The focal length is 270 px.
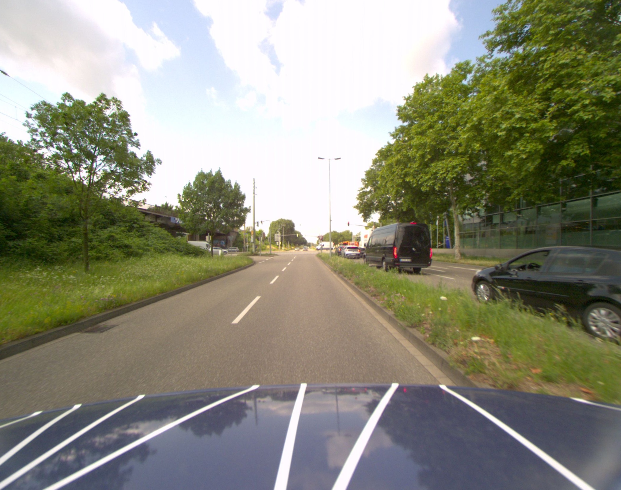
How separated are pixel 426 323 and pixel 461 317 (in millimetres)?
613

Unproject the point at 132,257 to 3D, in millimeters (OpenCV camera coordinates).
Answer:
(-11221, 794, 16817)

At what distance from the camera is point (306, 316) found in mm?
6782

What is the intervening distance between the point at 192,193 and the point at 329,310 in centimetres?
2120

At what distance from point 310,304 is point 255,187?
40.2m

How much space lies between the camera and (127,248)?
16411mm

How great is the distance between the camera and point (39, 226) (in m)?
12.7

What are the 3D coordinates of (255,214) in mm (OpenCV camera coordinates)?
(-9200, -5081, 45545)

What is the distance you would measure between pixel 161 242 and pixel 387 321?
21.5 metres

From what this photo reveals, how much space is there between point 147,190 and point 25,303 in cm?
726

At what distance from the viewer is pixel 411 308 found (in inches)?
220

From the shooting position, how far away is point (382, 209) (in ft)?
139

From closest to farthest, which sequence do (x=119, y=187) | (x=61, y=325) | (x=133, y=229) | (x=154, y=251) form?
(x=61, y=325)
(x=119, y=187)
(x=154, y=251)
(x=133, y=229)

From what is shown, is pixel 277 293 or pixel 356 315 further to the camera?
pixel 277 293

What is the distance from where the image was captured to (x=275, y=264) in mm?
24810

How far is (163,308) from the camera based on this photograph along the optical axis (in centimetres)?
767

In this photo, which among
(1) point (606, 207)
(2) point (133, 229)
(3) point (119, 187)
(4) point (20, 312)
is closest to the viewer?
(4) point (20, 312)

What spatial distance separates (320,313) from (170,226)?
161 ft

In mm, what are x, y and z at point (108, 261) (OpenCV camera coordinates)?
(-11028, 903, 14489)

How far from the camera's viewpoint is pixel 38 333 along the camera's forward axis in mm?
4637

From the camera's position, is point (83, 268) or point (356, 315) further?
point (83, 268)

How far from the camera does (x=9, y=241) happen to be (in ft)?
38.1

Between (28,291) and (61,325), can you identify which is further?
(28,291)
